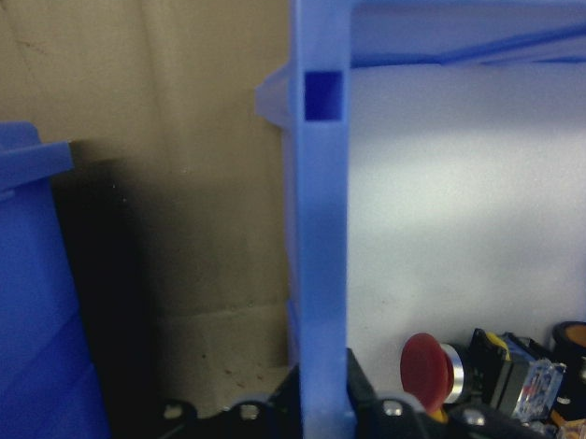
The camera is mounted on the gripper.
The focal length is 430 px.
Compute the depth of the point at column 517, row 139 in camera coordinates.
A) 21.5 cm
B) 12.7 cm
A
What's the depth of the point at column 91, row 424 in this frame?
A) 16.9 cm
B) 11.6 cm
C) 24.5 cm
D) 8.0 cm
C
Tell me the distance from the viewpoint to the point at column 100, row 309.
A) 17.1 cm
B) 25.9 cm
B
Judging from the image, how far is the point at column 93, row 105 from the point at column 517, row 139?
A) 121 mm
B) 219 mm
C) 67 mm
B
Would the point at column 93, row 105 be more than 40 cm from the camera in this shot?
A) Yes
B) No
B
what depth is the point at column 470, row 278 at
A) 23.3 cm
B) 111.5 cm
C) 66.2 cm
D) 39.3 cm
A
